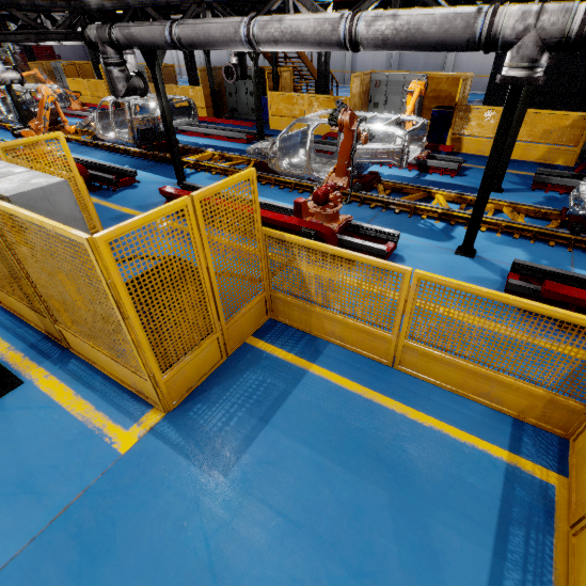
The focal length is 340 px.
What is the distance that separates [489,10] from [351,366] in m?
4.98

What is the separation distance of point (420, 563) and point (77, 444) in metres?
3.56

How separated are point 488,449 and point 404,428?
0.86m

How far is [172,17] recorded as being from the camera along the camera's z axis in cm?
1218

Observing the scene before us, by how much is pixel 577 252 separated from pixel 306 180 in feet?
21.1

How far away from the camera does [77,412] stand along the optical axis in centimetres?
407

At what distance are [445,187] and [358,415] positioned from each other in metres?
8.03

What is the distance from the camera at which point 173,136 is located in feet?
31.2

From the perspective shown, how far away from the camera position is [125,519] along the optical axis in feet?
10.2

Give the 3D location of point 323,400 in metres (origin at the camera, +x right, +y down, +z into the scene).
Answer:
(0.38, 1.29, 4.04)

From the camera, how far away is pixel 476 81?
23855 mm

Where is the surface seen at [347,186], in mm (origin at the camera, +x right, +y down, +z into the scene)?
(1083, -2080, 6698)

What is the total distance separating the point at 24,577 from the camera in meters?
2.81

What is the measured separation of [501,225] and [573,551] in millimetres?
6110

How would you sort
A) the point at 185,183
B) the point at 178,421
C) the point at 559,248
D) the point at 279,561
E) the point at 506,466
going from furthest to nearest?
the point at 185,183 → the point at 559,248 → the point at 178,421 → the point at 506,466 → the point at 279,561

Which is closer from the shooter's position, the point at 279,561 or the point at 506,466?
the point at 279,561

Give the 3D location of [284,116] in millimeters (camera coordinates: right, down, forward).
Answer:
(-369, -8573, 16918)

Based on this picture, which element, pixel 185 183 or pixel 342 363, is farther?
pixel 185 183

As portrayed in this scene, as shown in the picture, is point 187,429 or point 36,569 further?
point 187,429

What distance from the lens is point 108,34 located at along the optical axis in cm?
808

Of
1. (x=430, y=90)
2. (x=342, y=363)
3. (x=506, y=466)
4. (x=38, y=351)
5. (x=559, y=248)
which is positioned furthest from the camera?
(x=430, y=90)

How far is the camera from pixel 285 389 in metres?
4.20

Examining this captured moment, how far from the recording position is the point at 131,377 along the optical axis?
4.05 metres
